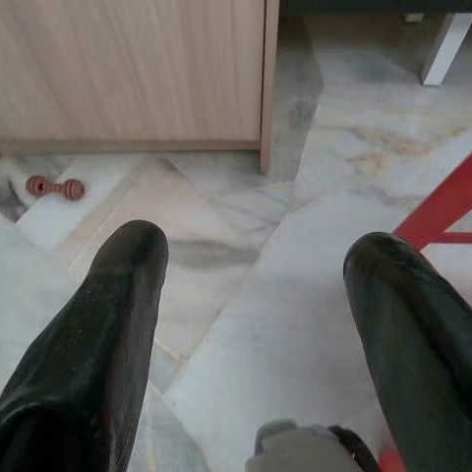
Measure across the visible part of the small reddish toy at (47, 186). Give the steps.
Physical size ≈ 11.9 cm
Edges: (25, 185), (83, 190)
Apparent size = √((83 − 25)² + (190 − 185)²) = 58 px
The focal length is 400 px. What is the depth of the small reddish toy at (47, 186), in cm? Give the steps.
Depth = focal length × physical size / apparent size = 400 × 11.9 / 58 = 82.1 cm
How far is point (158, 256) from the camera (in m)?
0.099
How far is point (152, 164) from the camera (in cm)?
83.5
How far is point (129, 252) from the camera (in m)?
0.085
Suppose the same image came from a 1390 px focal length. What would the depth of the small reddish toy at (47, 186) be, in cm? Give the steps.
Depth = focal length × physical size / apparent size = 1390 × 11.9 / 58 = 285.2 cm
